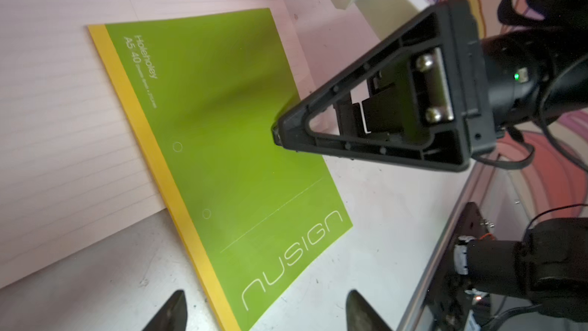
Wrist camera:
Tell me the horizontal and vertical moves to align the end effector with the notebook at (201,76). Measure in m. A rough figure will do. Count right and up as positive.
(-0.05, 0.06)
How far ahead along the tool axis is the notebook at (201,76) from the TCP? Measure in m. A rough figure will do.
0.14
How far in front of the tool tip does the lined page sit along the gripper's pointing direction, ignoring sideways offset? Measure in m. A rough figure will do.
0.05
Please state the horizontal and vertical adjustment that aligns the gripper's axis with the lined page. Measure in m. A rough figure will do. Use signs: + is right and up.
(-0.13, 0.02)
